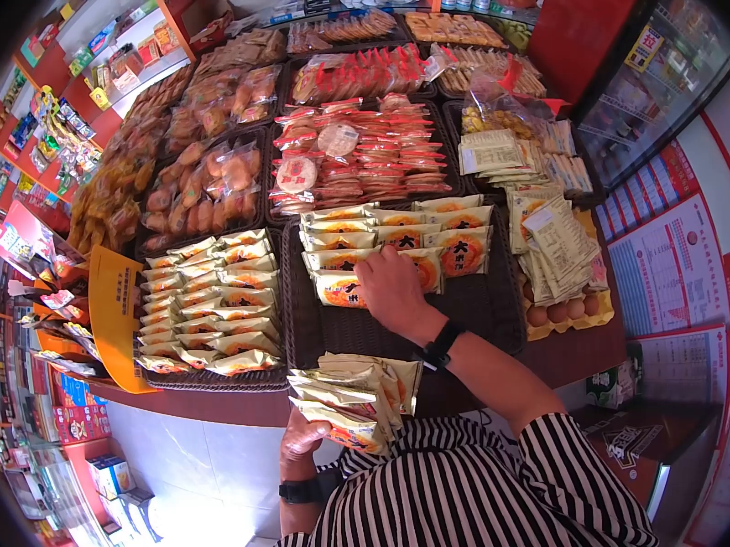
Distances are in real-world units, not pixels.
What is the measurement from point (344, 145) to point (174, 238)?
1.479 ft

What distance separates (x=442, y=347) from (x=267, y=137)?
575mm

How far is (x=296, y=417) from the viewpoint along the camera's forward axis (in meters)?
0.329

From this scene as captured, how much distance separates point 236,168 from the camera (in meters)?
0.496

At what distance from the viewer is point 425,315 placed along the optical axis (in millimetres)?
348

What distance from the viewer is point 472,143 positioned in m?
0.497

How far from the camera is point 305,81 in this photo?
23.14 inches

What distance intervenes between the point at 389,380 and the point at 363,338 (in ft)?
0.564

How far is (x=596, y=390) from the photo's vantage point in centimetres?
101.6

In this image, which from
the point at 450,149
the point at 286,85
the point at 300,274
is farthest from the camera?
the point at 286,85

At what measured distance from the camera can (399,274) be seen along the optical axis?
370mm

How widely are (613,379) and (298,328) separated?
1.459 meters

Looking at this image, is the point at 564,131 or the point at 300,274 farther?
the point at 564,131

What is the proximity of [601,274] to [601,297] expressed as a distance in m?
0.060

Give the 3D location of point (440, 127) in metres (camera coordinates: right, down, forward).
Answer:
(0.162, -0.325, 0.543)

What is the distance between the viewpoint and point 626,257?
37.73 inches

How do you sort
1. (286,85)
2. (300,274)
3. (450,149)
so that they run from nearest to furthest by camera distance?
(300,274), (450,149), (286,85)

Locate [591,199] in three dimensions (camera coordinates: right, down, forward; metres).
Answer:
(0.548, -0.186, 0.500)

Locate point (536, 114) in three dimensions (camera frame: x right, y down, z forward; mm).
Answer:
(398, -381, 491)

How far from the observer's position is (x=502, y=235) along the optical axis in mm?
450

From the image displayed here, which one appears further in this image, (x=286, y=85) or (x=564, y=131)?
(x=286, y=85)

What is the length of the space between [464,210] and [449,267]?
0.103 meters
